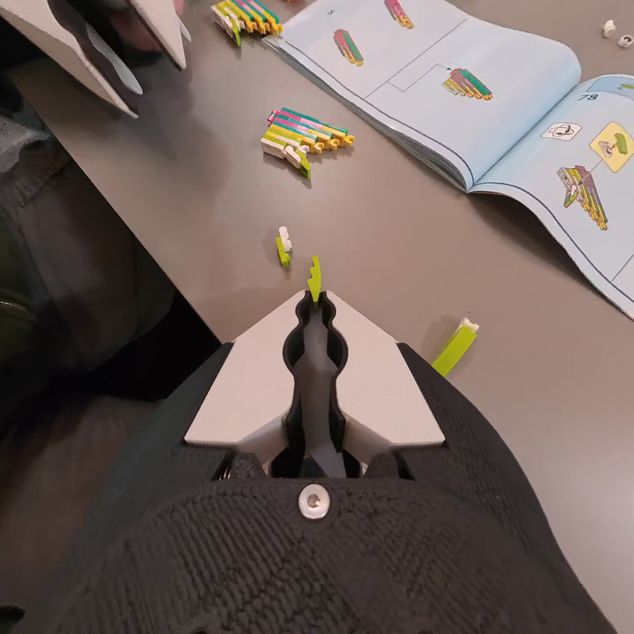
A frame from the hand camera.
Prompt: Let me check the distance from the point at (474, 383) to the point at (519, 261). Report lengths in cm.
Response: About 7.9 cm apart.

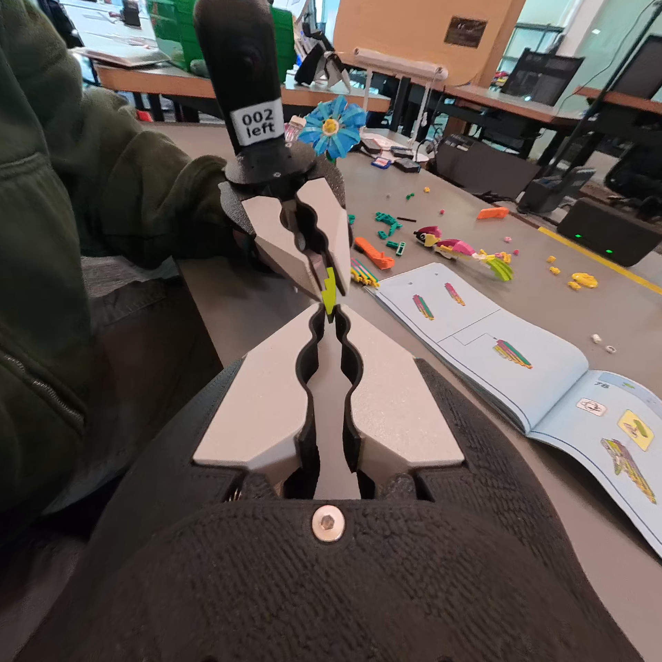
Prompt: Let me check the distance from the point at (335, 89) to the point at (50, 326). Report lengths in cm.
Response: About 97.0 cm apart.

